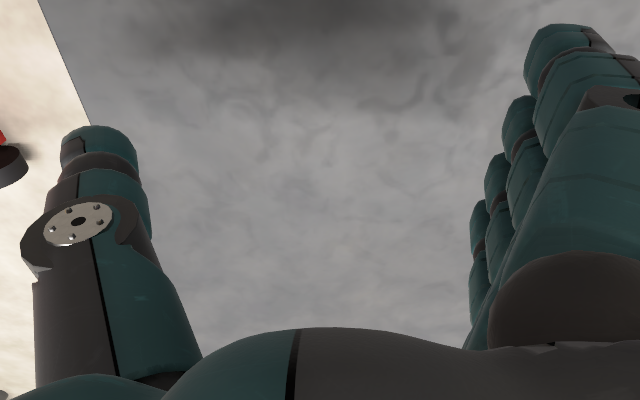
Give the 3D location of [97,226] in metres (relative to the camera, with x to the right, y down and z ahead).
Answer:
(-0.064, 0.008, 0.108)

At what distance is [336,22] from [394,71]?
0.048 m

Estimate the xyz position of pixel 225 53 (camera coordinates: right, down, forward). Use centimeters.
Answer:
(-5.9, -9.1, 23.5)

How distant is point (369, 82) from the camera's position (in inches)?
9.74

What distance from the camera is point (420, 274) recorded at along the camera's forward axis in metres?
0.372

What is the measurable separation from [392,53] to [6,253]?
6.394 feet

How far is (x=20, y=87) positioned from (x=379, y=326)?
128.8 cm

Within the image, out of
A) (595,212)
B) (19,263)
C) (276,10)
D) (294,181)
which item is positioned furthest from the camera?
(19,263)

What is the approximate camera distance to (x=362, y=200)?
1.021 feet

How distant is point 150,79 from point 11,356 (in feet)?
8.730

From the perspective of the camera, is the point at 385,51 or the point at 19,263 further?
the point at 19,263

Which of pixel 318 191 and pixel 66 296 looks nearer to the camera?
pixel 66 296

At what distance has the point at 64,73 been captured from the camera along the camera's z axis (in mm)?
1108

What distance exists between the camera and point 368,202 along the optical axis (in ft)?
1.026

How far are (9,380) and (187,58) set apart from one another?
2992 millimetres

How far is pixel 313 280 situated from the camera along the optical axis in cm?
37.6

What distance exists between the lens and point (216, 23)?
22.4 centimetres

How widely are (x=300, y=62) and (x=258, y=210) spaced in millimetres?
130

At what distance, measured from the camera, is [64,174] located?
0.139 metres

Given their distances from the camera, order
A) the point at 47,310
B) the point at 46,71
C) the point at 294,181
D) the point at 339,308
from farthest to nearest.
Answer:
the point at 46,71
the point at 339,308
the point at 294,181
the point at 47,310

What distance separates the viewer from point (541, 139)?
0.114 meters

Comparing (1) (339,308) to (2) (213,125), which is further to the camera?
(1) (339,308)

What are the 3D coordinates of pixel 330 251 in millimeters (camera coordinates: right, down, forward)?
(10, 48, 350)
